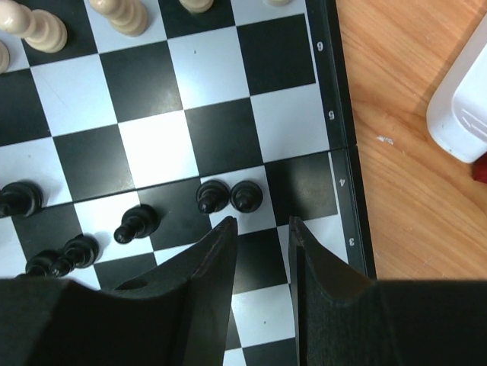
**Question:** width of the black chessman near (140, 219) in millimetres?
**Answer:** 14 millimetres.

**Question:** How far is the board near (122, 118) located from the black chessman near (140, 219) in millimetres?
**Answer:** 47 millimetres.

